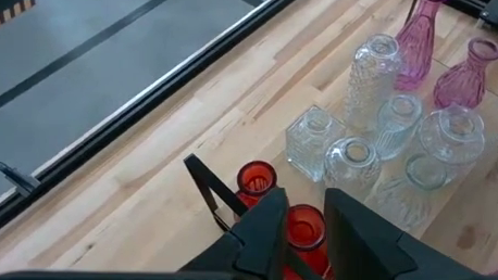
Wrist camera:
how far to strafe and how far to raise or lower to aim at the pink vase near (416, 35)
(A) left: 6.6 in, up: 1.3 in
(B) right: 6.6 in, down: 1.3 in
(C) right: 6.6 in, up: 1.3 in
(D) left: 6.6 in, down: 1.3 in
C
Depth estimate for the pink vase near (416, 35), please.
(A) 34.6 in
(B) 4.6 in
(C) 9.0 in
(D) 17.6 in
D
In the gripper frame, how far must I translate up or down so I'm aligned with the red vase near (304, 216)?
(A) down: 4.6 in
(B) up: 4.6 in
A
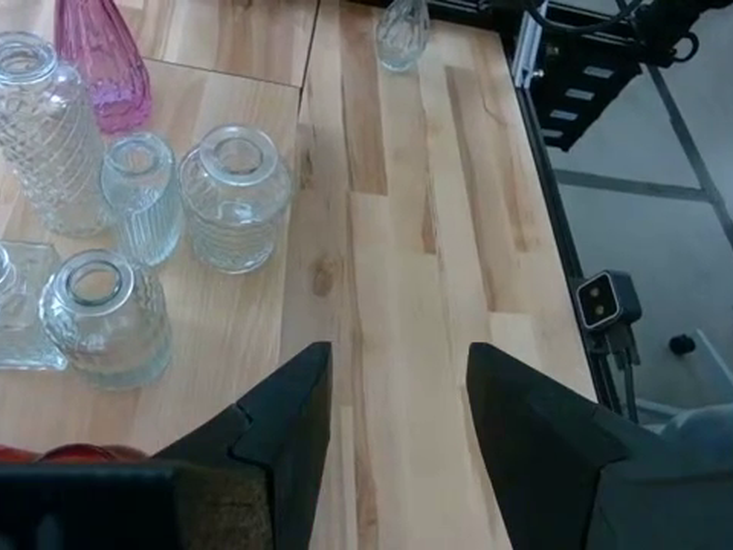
how far to strafe and how far to raise or lower to aim at the pink vase
(A) right: 8.0 in, up: 3.9 in
(B) right: 8.0 in, down: 3.9 in
(C) left: 8.0 in, down: 3.9 in
(D) left: 8.0 in, up: 3.9 in
D
Depth estimate for the pink vase, please.
(A) 20.7 in
(B) 5.9 in
(C) 13.6 in
(D) 9.0 in
C
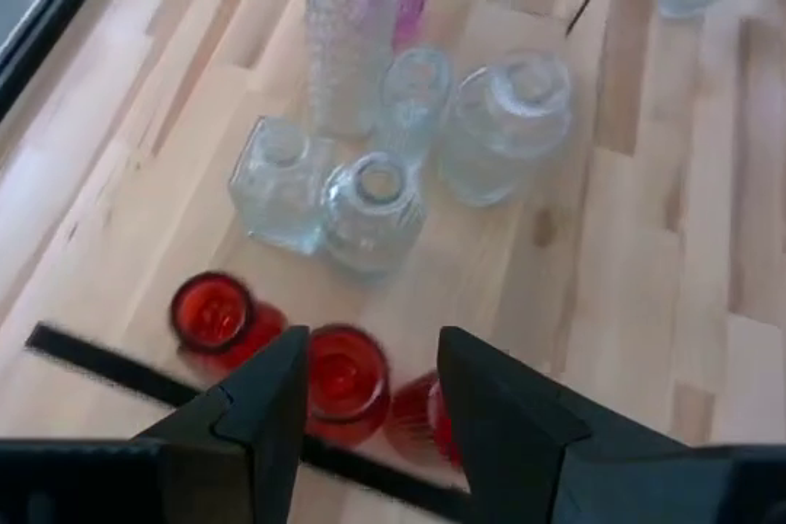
how far to strafe and how far to raise or lower to aim at the round red vase near (350, 371)
(A) left: 0.2 in, down: 2.3 in
(B) left: 0.2 in, up: 2.3 in
A
Depth estimate for the round red vase near (350, 371), please.
(A) 8.0 in
(B) 5.3 in
A
